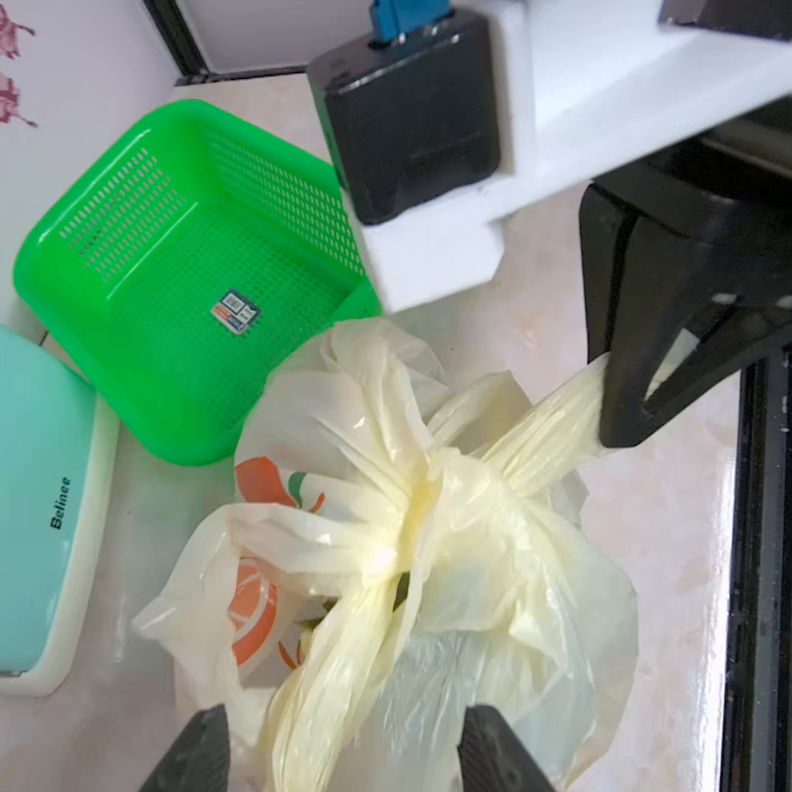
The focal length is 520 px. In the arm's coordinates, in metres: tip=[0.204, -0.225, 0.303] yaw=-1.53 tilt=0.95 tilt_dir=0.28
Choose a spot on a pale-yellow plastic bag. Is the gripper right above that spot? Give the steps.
Pale-yellow plastic bag: pixel (420, 478)
Where the gripper would land: (404, 726)
Gap right in the image ≈ 0.013 m
Gap up in the image ≈ 0.061 m
Image right, in the arm's axes = (cos(yaw), sin(yaw)) = (cos(-1.53), sin(-1.53)) = (0.041, -0.999)
Image up, in the arm's axes = (-sin(yaw), cos(yaw)) = (0.999, 0.041)
Move = gap right × image right + gap up × image up = 0.013 × (0.041, -0.999) + 0.061 × (0.999, 0.041) = (0.061, -0.010) m
Target = tip + move = (0.204, -0.225) + (0.061, -0.010) = (0.265, -0.235) m
Distance to move = √(0.061² + (-0.010)²) = 0.062 m
Lined up (within 0.02 m)? 0.062 ≥ 0.02, so no
